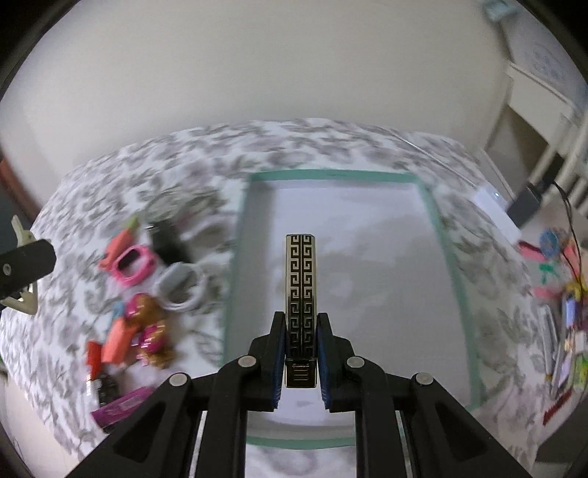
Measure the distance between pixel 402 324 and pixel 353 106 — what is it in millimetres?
428

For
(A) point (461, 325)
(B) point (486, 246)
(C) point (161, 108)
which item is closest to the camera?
(A) point (461, 325)

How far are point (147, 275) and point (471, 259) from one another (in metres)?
0.42

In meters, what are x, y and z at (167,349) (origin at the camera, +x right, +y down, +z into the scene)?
(-0.133, 0.091, 0.189)

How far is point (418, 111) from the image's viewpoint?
1.203 feet

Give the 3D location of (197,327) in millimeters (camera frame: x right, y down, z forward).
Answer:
(-102, 69, 207)

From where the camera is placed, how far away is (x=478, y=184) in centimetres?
31.5

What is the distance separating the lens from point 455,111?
341mm

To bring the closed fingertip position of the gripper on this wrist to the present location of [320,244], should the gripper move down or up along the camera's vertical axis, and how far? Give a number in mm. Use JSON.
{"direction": "up", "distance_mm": 53}

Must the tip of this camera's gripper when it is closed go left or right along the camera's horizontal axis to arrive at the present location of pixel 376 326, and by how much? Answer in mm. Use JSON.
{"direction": "right", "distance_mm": 74}

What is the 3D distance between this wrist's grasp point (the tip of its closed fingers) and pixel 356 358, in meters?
0.06

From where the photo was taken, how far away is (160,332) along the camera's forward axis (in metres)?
0.18

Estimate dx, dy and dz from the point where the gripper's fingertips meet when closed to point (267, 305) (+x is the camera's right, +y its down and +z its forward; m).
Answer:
(-0.031, 0.008, 0.086)

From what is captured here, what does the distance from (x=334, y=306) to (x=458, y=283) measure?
0.443ft

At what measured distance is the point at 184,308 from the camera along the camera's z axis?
0.20 m

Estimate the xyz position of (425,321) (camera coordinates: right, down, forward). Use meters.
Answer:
(0.130, 0.063, 0.200)

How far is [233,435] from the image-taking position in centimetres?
4.3

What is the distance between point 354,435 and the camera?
15.0 centimetres

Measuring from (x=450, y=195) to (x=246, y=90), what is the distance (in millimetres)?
440

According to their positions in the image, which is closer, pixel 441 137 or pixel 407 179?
pixel 407 179

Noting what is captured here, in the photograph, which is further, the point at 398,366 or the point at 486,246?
the point at 486,246

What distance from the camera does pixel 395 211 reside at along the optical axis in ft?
0.89

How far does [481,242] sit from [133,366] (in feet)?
1.56

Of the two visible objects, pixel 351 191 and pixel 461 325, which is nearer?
pixel 461 325

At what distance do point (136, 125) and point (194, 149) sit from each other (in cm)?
27.9

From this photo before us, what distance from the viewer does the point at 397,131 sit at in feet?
1.28

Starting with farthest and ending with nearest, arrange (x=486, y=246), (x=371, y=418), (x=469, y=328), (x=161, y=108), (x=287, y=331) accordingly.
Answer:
(x=161, y=108), (x=486, y=246), (x=469, y=328), (x=287, y=331), (x=371, y=418)
